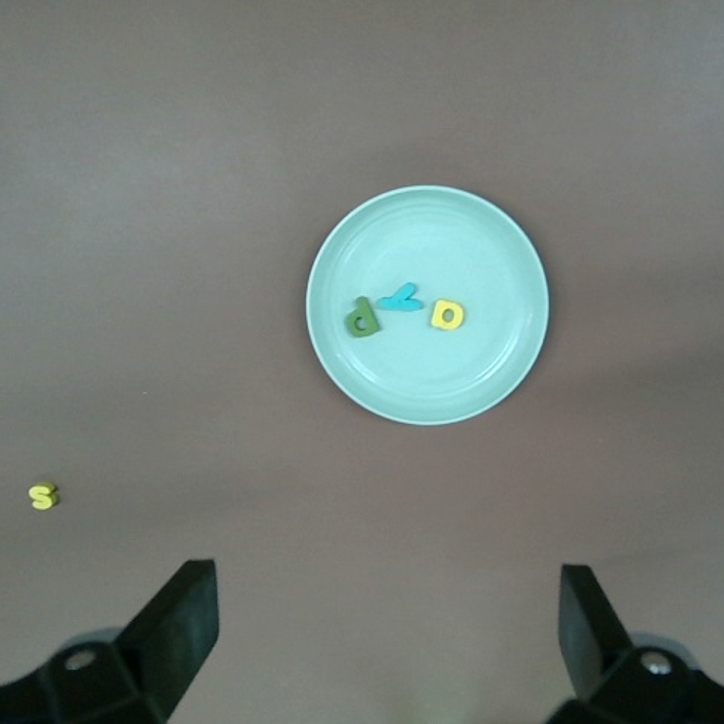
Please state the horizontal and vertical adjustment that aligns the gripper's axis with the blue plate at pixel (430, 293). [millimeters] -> 13mm to the right; 81mm up.
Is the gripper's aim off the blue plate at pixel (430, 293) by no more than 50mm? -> No.
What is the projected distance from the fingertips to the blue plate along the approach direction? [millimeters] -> 345mm.
